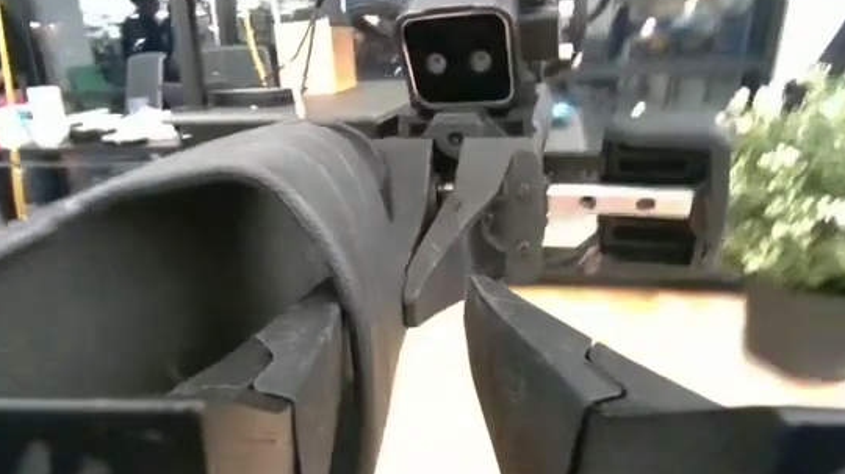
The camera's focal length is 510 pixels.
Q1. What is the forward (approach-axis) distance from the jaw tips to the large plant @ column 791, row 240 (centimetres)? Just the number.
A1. 21.1

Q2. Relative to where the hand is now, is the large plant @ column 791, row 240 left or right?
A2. right

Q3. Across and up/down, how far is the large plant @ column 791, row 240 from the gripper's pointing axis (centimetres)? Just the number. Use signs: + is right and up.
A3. [27.2, -7.4]

